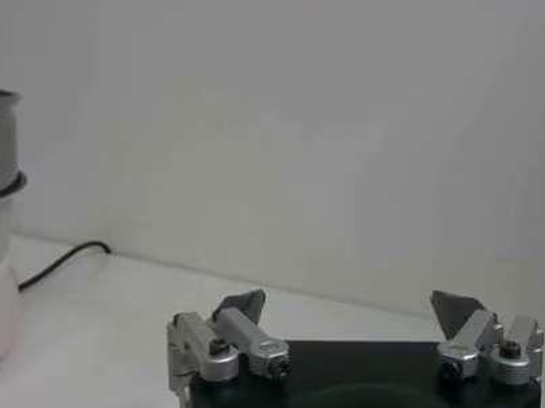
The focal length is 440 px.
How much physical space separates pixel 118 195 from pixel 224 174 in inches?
6.49

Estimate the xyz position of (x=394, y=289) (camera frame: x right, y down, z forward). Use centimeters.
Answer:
(15.2, 10.7, 53.4)

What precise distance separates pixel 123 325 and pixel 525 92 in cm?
49.1

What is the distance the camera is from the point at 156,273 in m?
0.60

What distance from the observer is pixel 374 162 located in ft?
1.67

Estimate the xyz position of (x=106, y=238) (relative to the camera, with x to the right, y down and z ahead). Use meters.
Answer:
(-0.233, 0.049, 0.660)

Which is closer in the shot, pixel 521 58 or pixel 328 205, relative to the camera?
pixel 521 58

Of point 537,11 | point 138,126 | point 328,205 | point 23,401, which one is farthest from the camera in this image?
point 138,126

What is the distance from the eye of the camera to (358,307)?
1.793ft

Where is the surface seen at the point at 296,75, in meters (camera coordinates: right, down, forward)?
(0.030, -0.152, 0.518)

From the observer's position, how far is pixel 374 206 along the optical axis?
519 millimetres

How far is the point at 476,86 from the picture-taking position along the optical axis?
0.45 m

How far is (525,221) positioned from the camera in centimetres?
46.5

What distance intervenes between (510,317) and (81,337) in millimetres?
470

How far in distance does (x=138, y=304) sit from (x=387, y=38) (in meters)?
0.41

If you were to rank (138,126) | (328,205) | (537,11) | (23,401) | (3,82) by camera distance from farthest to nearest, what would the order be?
(3,82) → (138,126) → (328,205) → (537,11) → (23,401)

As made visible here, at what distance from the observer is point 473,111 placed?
45.9 centimetres

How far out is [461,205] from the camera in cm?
48.4

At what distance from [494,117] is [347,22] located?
0.20 metres

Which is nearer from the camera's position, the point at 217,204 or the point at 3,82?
the point at 217,204

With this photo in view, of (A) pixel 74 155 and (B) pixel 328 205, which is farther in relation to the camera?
(A) pixel 74 155

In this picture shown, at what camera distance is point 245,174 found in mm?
567

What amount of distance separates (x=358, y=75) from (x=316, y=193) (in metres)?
0.15
